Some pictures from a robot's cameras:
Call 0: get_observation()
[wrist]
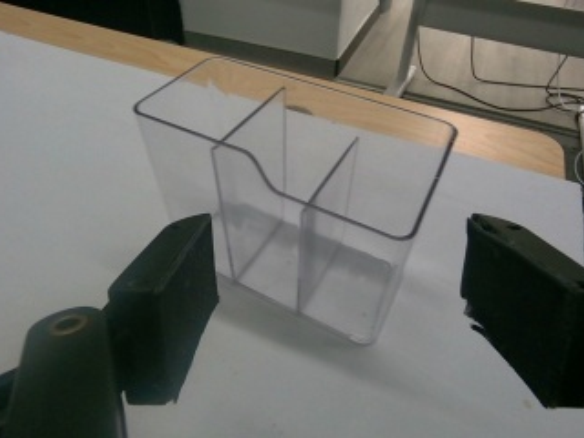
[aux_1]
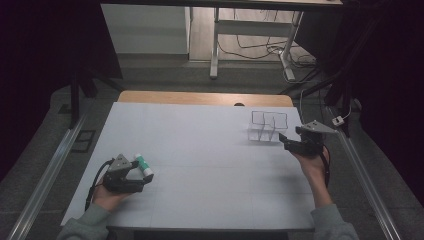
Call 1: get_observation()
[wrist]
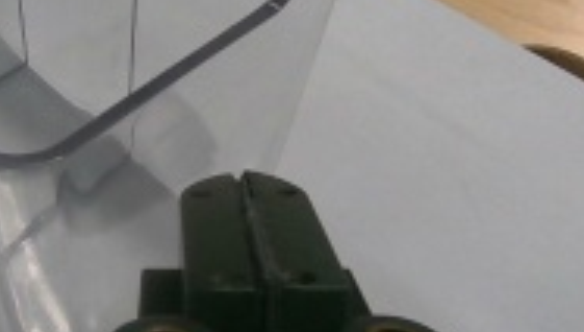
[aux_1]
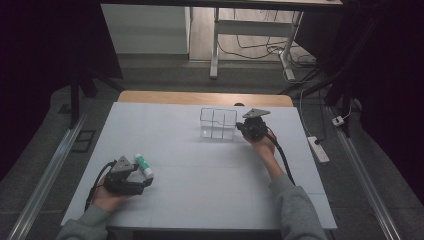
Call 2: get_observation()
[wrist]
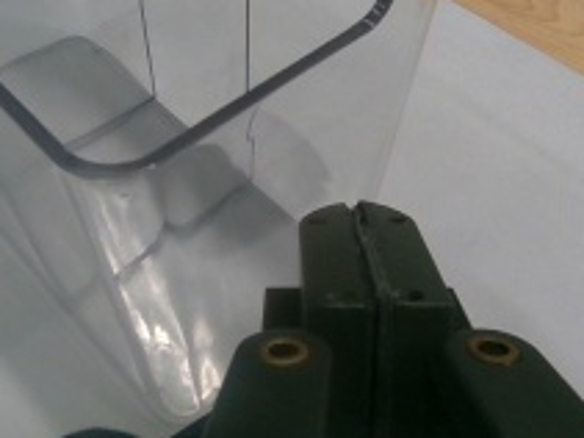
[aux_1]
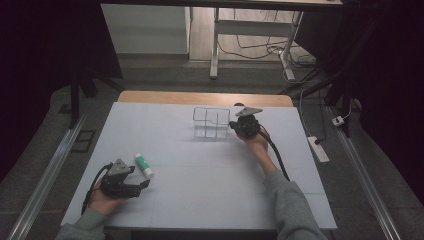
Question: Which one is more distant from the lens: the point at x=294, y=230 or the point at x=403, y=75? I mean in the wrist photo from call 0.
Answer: the point at x=403, y=75

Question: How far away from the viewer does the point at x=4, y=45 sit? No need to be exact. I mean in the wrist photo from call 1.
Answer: 8 in

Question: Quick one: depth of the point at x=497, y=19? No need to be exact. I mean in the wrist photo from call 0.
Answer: 53 in

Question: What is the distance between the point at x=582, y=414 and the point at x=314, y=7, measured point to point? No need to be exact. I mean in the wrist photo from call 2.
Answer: 7 in

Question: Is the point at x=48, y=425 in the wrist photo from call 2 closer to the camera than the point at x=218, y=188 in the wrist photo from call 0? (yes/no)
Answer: yes

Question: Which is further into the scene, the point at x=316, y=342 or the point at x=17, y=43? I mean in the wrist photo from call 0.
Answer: the point at x=17, y=43

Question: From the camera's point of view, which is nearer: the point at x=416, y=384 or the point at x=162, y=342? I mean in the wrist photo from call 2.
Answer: the point at x=416, y=384

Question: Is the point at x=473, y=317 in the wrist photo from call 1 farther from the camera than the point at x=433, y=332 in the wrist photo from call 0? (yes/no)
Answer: no

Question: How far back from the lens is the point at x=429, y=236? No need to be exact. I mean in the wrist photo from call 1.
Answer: 7 in

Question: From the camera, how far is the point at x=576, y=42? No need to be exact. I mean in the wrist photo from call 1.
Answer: 11 in

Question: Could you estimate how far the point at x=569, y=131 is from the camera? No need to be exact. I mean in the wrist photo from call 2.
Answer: 8 in

